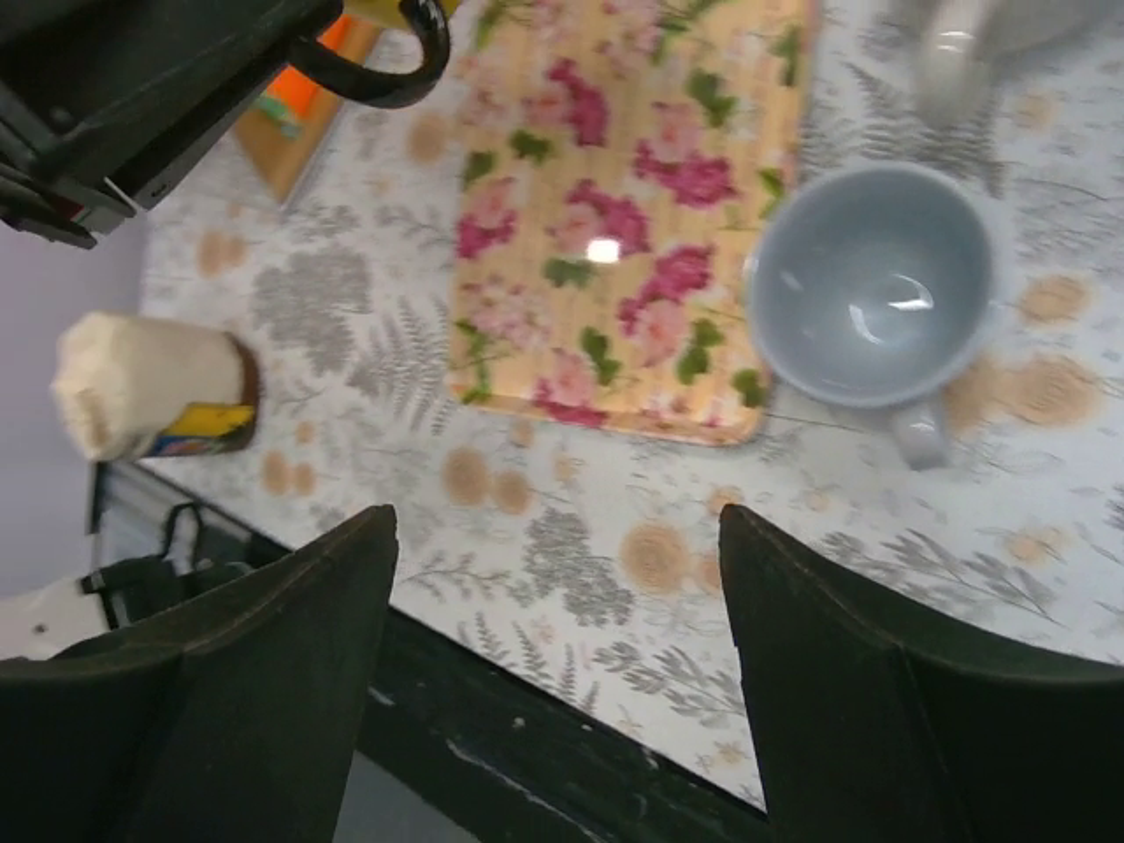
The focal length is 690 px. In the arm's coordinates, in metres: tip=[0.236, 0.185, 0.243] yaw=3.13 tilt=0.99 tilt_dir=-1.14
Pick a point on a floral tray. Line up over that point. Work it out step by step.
Floral tray: pixel (629, 123)
Going straight down, the gripper lands at: (817, 462)
Error right in the image ≈ -0.102 m
Error up in the image ≈ 0.189 m
Image right, in the arm's axes = (cos(yaw), sin(yaw)) = (cos(3.13), sin(3.13)) = (-1.000, 0.012)
Image up, in the arm's axes = (-sin(yaw), cos(yaw)) = (-0.012, -1.000)
Move = error right × image right + error up × image up = -0.102 × (-1.000, 0.012) + 0.189 × (-0.012, -1.000) = (0.100, -0.190) m
Target = tip + move = (0.236, 0.185) + (0.100, -0.190) = (0.336, -0.005) m
Length of the move = √(0.100² + (-0.190)²) = 0.215 m
Lined up before the move (within 0.02 m)? 0.215 ≥ 0.02, so no
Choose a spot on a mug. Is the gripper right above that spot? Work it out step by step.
Mug: pixel (871, 271)
Going straight down, the gripper lands at: (817, 462)
Error right in the image ≈ 0.030 m
Error up in the image ≈ 0.086 m
Image right, in the arm's axes = (cos(yaw), sin(yaw)) = (cos(3.13), sin(3.13)) = (-1.000, 0.012)
Image up, in the arm's axes = (-sin(yaw), cos(yaw)) = (-0.012, -1.000)
Move = error right × image right + error up × image up = 0.030 × (-1.000, 0.012) + 0.086 × (-0.012, -1.000) = (-0.031, -0.086) m
Target = tip + move = (0.236, 0.185) + (-0.031, -0.086) = (0.205, 0.099) m
Length of the move = √((-0.031)² + (-0.086)²) = 0.091 m
Lined up (within 0.02 m)? 0.091 ≥ 0.02, so no
